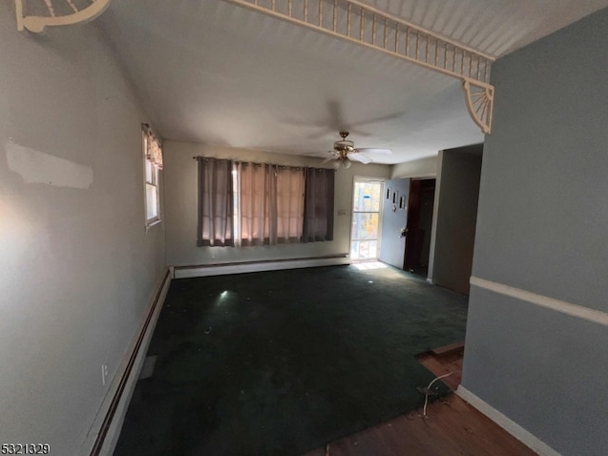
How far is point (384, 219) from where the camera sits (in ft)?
16.9

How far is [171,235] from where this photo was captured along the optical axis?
12.5ft

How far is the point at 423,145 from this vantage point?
3.50 m

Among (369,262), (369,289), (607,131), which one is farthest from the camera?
(369,262)

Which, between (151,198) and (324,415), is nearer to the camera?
(324,415)

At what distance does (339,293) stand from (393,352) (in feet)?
4.64

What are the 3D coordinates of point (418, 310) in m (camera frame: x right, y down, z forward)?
(1.48, 1.06, 2.96)

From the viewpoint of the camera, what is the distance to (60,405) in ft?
2.96

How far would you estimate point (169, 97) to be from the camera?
2.11 metres

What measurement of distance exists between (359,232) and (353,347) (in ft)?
11.5

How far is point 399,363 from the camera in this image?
1924mm

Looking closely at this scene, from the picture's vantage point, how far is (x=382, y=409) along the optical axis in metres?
1.48

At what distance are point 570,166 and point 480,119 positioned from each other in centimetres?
51

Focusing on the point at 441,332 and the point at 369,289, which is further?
the point at 369,289

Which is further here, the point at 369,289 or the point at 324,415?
the point at 369,289

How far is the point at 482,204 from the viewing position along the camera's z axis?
148 centimetres

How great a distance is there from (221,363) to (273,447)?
82 centimetres

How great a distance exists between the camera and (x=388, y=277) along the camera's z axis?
4276 mm

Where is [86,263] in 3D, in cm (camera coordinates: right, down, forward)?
(-107, 18, 113)

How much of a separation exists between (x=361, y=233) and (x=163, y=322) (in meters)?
4.20

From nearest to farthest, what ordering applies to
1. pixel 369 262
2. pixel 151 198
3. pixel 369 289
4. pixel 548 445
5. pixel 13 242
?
pixel 13 242 → pixel 548 445 → pixel 151 198 → pixel 369 289 → pixel 369 262

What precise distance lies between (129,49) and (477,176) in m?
4.99

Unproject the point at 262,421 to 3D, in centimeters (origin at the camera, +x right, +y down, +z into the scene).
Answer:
(-25, 117, 138)
